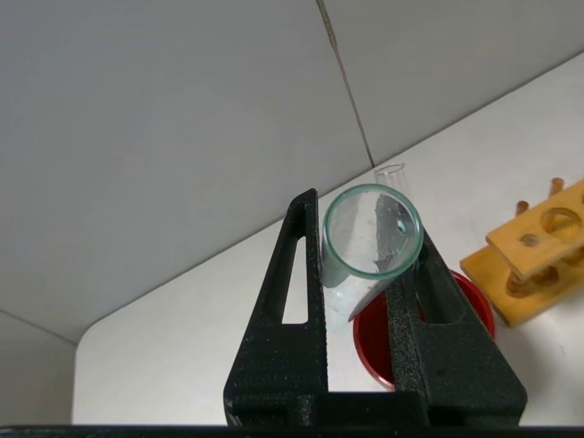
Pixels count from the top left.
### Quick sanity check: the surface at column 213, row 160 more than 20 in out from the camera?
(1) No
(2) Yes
1

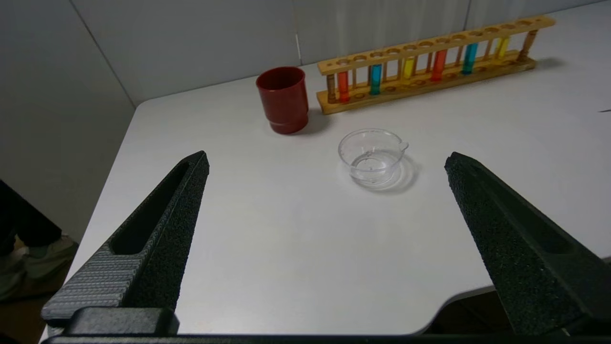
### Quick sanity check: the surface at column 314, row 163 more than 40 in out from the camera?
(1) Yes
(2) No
2

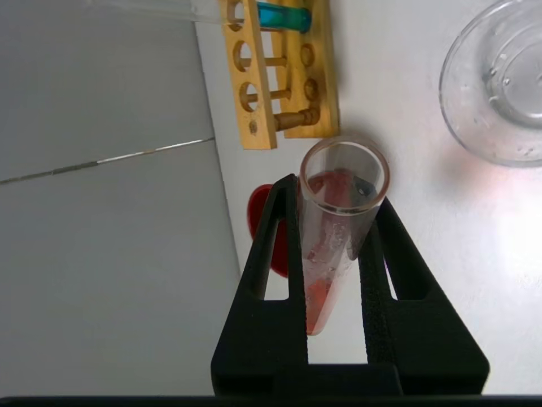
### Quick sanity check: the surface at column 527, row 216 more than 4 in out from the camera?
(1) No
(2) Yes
2

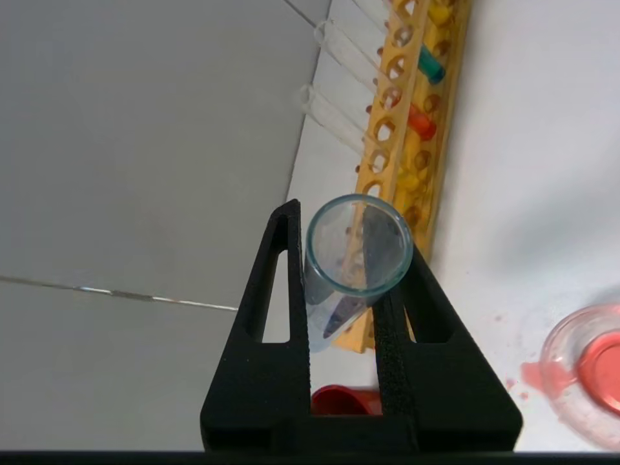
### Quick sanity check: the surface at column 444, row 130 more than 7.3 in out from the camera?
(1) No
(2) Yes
2

